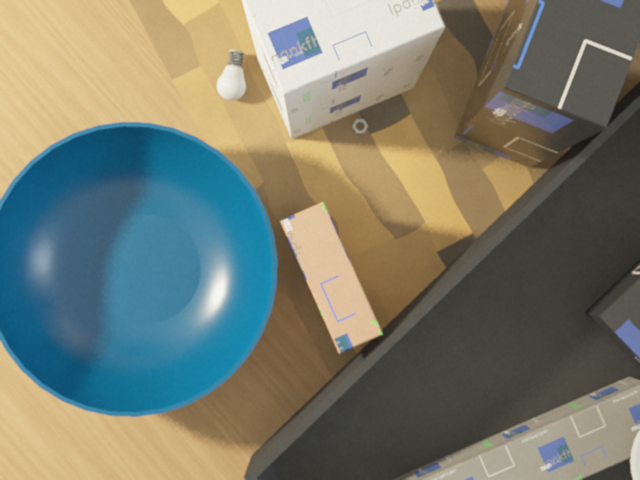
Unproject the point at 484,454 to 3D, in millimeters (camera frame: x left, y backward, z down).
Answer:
(-112, -638, 145)

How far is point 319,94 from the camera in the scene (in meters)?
0.56

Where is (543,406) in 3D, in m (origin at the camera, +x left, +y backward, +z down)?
(-0.161, -0.678, 0.120)

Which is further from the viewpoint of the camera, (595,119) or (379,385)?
(379,385)

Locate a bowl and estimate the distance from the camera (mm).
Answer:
[133,269], 680 mm

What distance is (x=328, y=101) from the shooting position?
23.53 inches

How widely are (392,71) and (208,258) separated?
19.6cm

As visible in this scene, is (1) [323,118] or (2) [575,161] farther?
(1) [323,118]

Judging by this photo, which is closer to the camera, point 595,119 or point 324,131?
point 595,119

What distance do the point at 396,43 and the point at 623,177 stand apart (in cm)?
25.2

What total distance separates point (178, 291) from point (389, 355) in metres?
0.16

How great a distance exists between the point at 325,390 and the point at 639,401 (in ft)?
0.70

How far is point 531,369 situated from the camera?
2.229ft

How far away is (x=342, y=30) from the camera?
0.52 m

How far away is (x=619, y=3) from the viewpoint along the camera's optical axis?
505mm

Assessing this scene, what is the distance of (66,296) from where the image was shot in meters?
0.67

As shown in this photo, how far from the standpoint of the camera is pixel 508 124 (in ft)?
1.90

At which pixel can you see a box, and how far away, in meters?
[340,53], 0.518 meters

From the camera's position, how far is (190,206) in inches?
26.71
